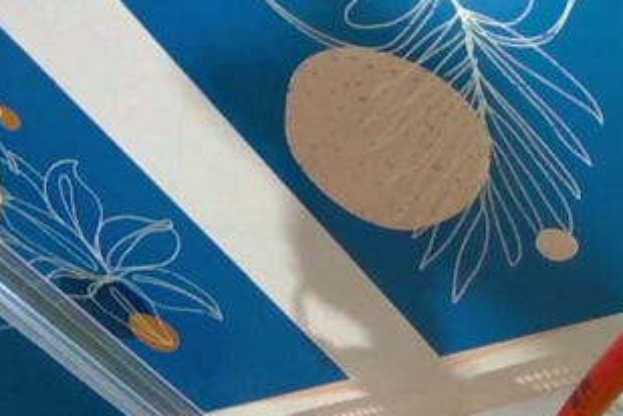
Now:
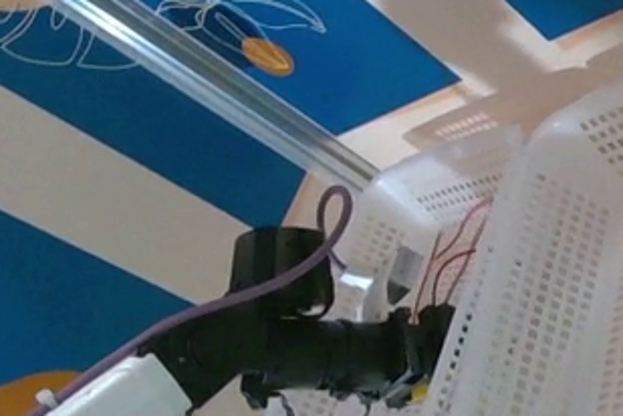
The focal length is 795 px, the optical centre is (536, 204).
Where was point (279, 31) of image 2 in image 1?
[173, 312]
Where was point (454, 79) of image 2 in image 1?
[342, 377]
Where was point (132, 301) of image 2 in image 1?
out of view
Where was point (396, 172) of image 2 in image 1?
out of view
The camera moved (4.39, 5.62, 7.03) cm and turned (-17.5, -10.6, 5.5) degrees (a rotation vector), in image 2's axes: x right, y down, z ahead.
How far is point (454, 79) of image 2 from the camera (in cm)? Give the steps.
Same point in image 1: (342, 377)
Lens distortion: small
Without the rotation = (342, 377) rotated by (17.5, 10.6, -5.5) degrees = (501, 140)
Shift in y = 140 − 79 = 61 px
Pixels from centre = 140 − 204 = -64 px
Depth = (focal length × move down − pixels from centre × move ahead) ÷ shift = (795 × 5.62 − (-64) × 7.03) ÷ 61 = (4467.9 − (-449.92)) ÷ 61 = 4917.82 ÷ 61 = 80.6 cm
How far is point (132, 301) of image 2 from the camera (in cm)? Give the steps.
Same point in image 1: out of view, so can't triangulate
Estimated depth ≈ 81.9 cm
